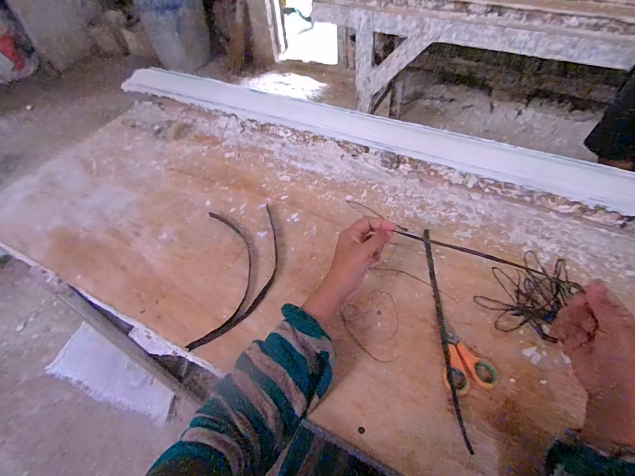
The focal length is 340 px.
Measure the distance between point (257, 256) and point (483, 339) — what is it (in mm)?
362

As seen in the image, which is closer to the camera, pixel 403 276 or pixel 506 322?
pixel 506 322

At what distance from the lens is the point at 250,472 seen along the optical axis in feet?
1.17

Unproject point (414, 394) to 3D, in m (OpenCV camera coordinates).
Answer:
(0.122, 0.196, 0.430)

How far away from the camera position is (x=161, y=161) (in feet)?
2.50

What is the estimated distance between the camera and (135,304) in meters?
0.53

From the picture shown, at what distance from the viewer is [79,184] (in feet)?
2.39

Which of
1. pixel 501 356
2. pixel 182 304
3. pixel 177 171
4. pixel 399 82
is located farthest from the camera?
pixel 399 82

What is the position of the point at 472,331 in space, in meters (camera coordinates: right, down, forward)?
(0.219, 0.132, 0.482)

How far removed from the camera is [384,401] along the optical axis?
42.8cm

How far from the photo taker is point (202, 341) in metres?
0.48

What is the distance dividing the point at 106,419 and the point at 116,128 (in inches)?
40.00

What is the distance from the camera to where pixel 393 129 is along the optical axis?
69.3 cm

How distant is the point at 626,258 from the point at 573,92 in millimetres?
2060

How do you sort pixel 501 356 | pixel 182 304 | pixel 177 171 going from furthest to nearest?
pixel 177 171 > pixel 182 304 > pixel 501 356

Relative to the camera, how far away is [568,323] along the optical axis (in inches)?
14.62

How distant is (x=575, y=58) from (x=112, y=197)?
1461 millimetres

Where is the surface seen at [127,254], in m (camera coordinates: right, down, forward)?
(-0.332, 0.028, 0.599)

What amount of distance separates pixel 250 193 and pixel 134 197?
23.9 cm

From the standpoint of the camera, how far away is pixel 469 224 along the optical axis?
594mm

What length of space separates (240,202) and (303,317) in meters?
0.32

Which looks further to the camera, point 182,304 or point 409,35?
point 409,35

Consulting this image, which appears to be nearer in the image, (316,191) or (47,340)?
(316,191)
